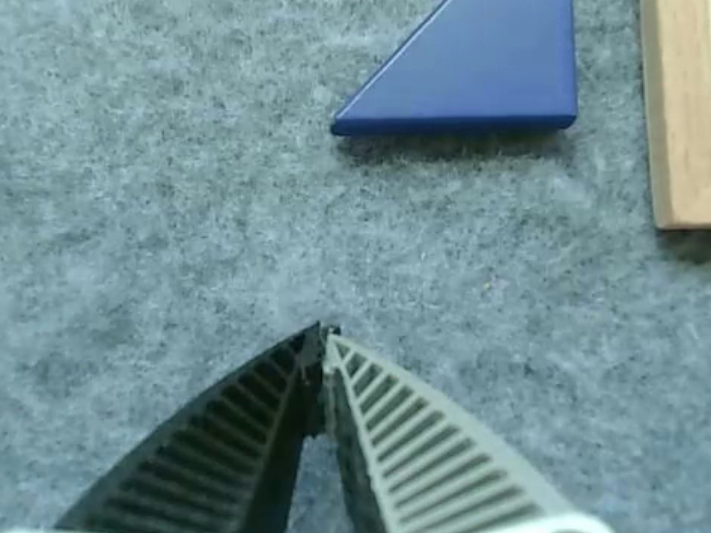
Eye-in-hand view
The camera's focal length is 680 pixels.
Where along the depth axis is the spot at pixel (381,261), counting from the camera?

13.6 centimetres

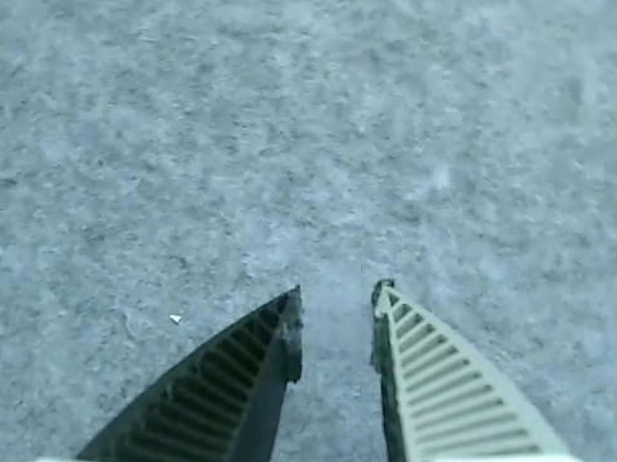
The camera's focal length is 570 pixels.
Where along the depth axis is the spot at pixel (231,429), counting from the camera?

9.2 centimetres

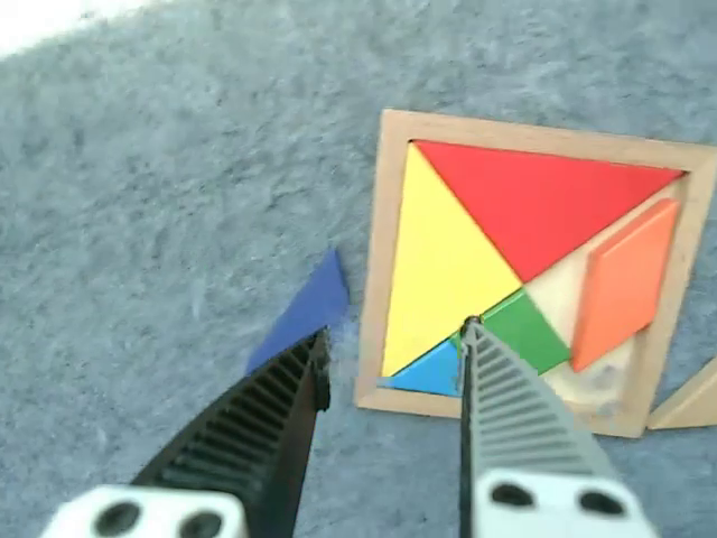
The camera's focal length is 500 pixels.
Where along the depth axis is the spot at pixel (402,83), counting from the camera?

18.5 centimetres

